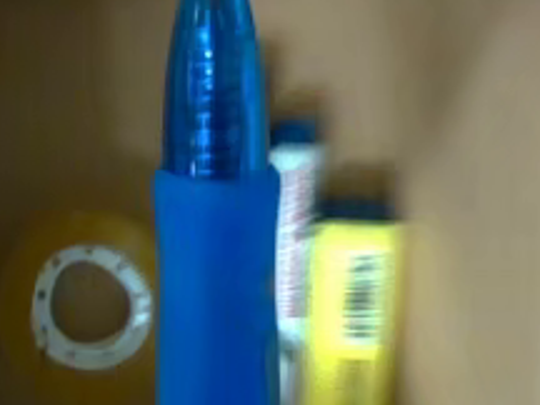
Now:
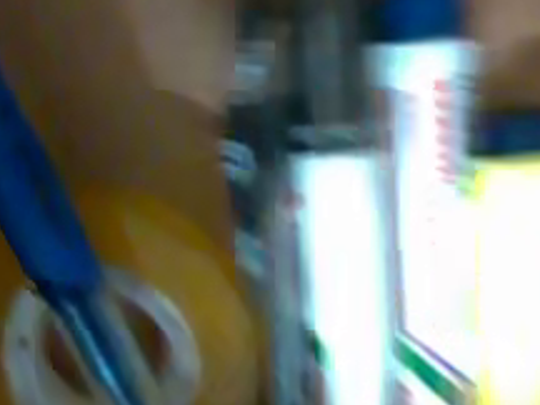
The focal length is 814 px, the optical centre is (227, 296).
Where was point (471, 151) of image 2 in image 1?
[316, 214]
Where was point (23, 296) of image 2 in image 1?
[50, 264]
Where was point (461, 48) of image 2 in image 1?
[316, 157]
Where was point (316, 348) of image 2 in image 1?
hidden
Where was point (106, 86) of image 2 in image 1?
[110, 144]
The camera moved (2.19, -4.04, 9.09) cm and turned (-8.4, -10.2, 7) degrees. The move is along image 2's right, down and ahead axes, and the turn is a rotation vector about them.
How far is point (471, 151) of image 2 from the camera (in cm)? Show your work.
In image 1: (316, 214)
Lens distortion: small
Corrected for the turn = (316, 214) rotated by (8.4, 10.2, -7) degrees = (453, 65)
Parallax in y = 65 - 151 = -86 px
Pixels from centre = 65 - 296 = -231 px
Depth = (focal length * move down - pixels from centre * move ahead) / parallax = (814 * (-4.04) - (-231) * 9.09) / (-86) = (-3288.56 - (-2099.79)) / (-86) = -1188.77 / (-86) = 13.8 cm
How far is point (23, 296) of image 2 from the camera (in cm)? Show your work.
In image 1: (50, 264)
Lens distortion: small
Corrected for the turn = (50, 264) rotated by (8.4, 10.2, -7) degrees = (186, 158)
Parallax in x = 186 - 23 = 163 px
Pixels from centre = 186 - 227 = -41 px
Depth = (focal length * move right - pixels from centre * move ahead) / parallax = (814 * 2.19 - (-41) * 9.09) / 163 = (1782.66 - (-372.69)) / 163 = 2155.35 / 163 = 13.2 cm
